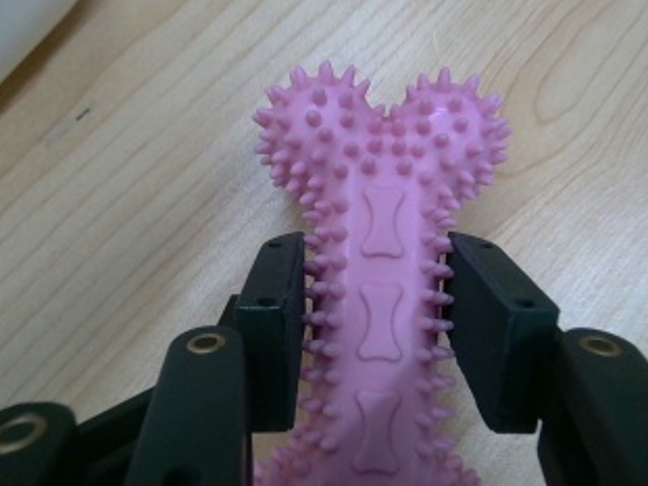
At what distance from the camera does the pink spiky bone-shaped toy at x=380, y=255 appear, in inches?
The depth is 3.4 inches.
What depth does the camera see the spot at pixel x=586, y=236 at, in inches?
Approximately 4.9 inches.
In this picture, how far from the camera is the spot at pixel x=613, y=416, in inches?
Roughly 2.1 inches.
Which one is more in the foreground, the spot at pixel x=98, y=40 or the spot at pixel x=326, y=207?
The spot at pixel x=326, y=207 is in front.
Say the depth of the spot at pixel x=415, y=470. Use inches.
3.0 inches or so.
